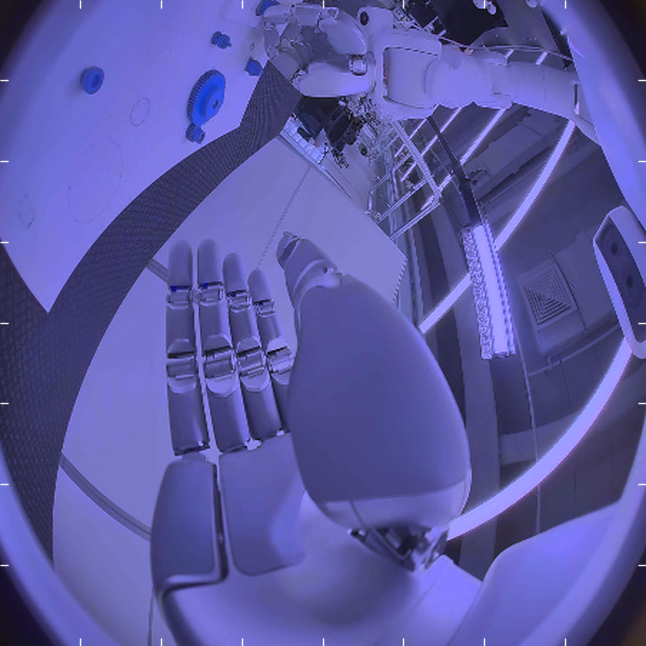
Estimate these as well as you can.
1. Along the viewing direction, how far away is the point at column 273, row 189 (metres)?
~1.21 metres
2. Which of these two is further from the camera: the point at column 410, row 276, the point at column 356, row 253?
the point at column 410, row 276
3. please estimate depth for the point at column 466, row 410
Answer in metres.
~1.86 metres
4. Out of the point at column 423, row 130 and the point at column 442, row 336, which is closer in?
the point at column 442, row 336
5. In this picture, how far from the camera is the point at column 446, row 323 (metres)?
~2.36 metres
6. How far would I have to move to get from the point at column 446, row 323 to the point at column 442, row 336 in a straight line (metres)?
~0.15 metres
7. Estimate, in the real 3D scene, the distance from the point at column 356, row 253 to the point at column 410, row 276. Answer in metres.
~1.87 metres
